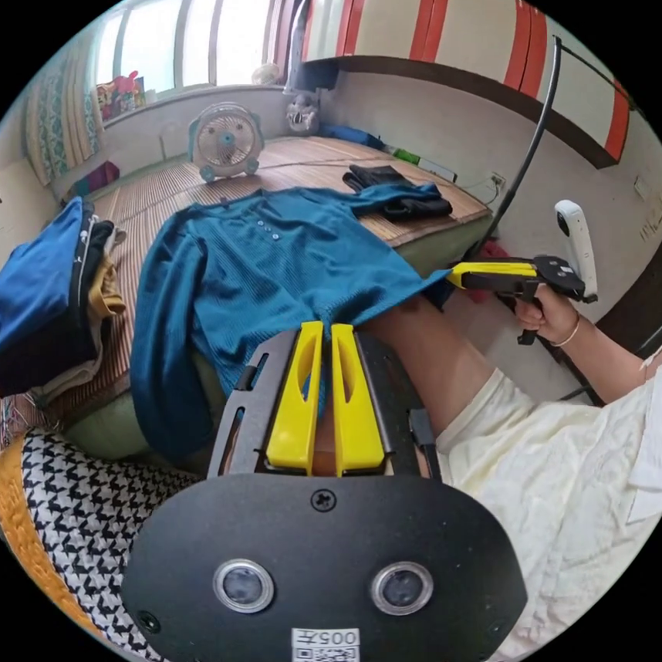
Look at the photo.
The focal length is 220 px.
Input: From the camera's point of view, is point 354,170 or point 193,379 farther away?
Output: point 354,170
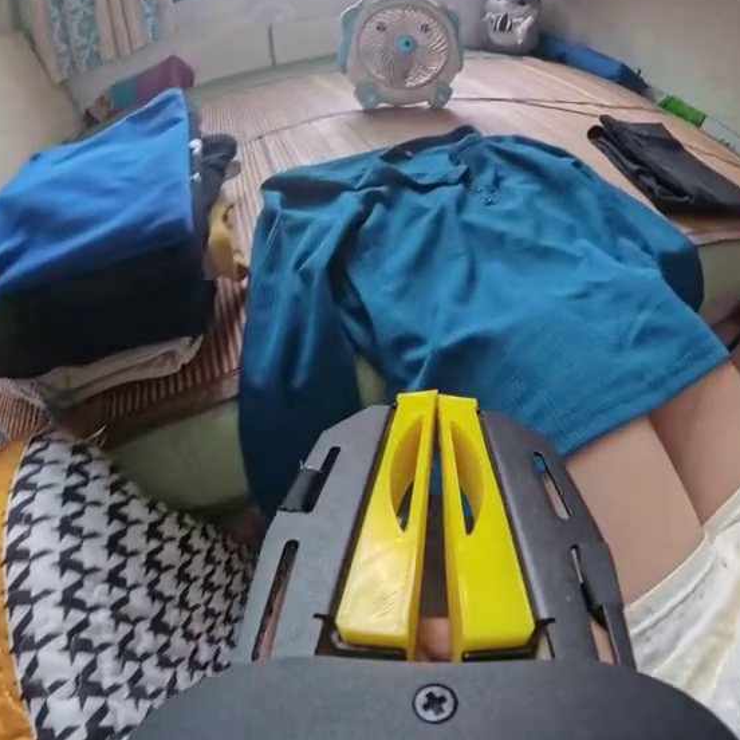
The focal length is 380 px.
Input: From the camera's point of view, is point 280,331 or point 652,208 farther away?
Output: point 652,208
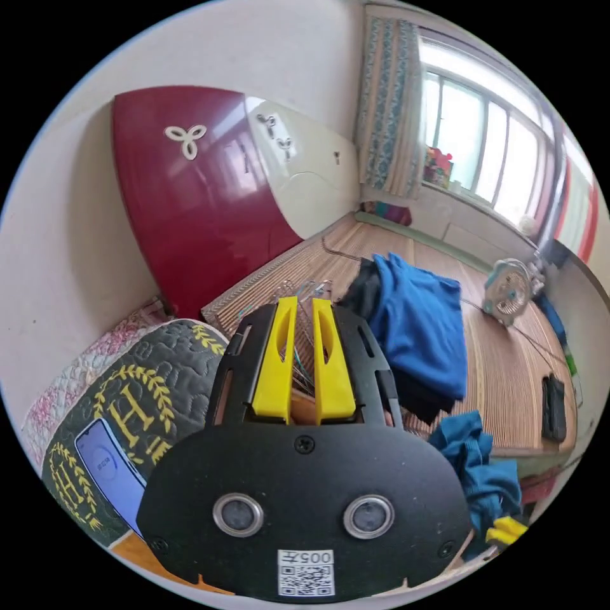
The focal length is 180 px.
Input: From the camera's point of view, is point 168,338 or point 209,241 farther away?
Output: point 209,241
